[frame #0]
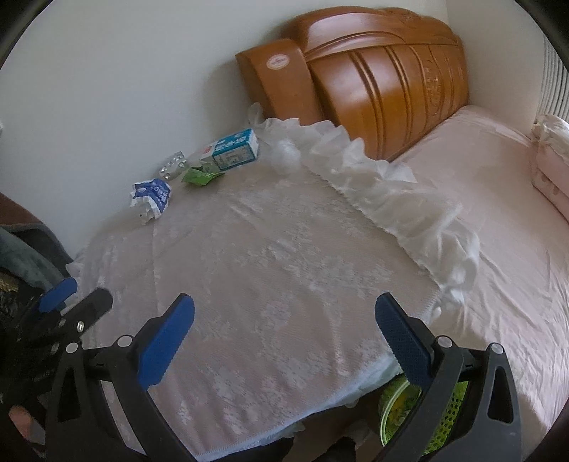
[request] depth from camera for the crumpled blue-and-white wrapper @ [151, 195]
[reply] approximately 36.1 centimeters
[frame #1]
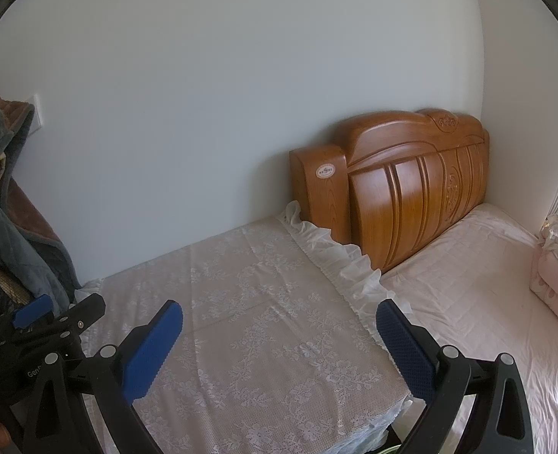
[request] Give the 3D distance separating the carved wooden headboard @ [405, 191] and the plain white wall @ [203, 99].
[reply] approximately 68.5 centimeters
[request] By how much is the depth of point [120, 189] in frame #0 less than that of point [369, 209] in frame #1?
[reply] 20.7 centimeters
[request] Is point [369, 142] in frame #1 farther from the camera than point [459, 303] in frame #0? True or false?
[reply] true
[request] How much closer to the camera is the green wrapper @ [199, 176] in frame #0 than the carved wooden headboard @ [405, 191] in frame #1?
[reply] 35.9 centimeters
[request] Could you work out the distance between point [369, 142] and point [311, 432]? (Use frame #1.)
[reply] approximately 70.4 centimeters
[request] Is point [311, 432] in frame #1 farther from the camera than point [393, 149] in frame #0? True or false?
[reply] false
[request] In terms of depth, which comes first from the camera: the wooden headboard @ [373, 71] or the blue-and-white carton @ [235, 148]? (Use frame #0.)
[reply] the blue-and-white carton
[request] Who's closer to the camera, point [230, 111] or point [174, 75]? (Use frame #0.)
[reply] point [174, 75]
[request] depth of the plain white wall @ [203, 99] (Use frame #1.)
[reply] approximately 49.4 centimeters
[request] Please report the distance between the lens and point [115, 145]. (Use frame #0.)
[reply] approximately 39.7 centimeters
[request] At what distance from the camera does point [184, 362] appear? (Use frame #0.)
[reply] approximately 21.1 centimeters
